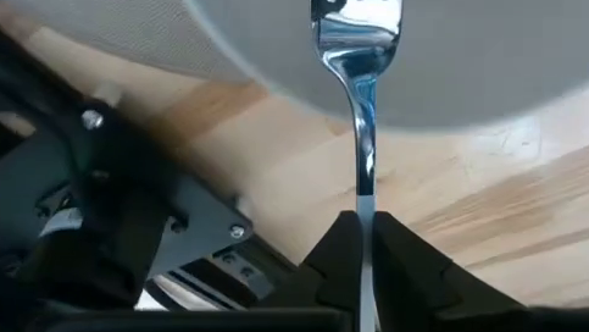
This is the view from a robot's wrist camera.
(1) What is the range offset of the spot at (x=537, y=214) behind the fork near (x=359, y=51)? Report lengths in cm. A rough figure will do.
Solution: 17
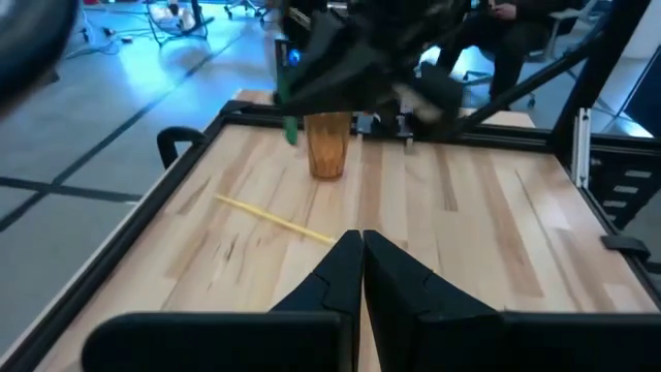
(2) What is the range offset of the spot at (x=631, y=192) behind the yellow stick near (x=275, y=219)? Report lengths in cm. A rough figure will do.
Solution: 19
